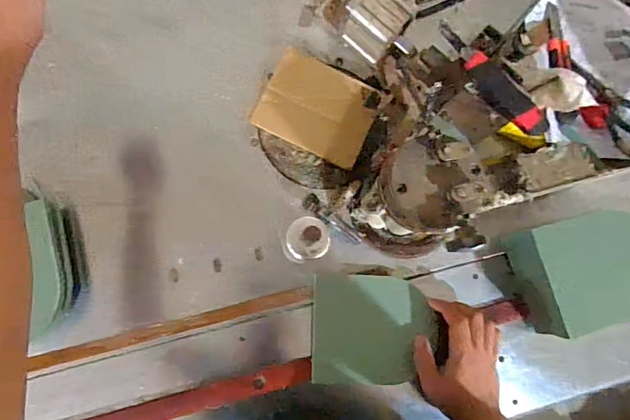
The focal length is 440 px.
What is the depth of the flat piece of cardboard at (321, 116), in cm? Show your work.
Opposite edges: (266, 83), (368, 133)
True size ≈ 17.1 cm
Size in the image = √((368 − 266)² + (133 − 83)²) = 114 px
Distance from the camera = focal length × true size ÷ size in the image = 440 × 17.1 ÷ 114 = 66.0 cm
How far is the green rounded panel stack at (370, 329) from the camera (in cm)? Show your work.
Opposite edges: (311, 330), (446, 330)
True size ≈ 18.7 cm
Size in the image = 446 − 311 = 135 px
Distance from the camera = focal length × true size ÷ size in the image = 440 × 18.7 ÷ 135 = 60.9 cm
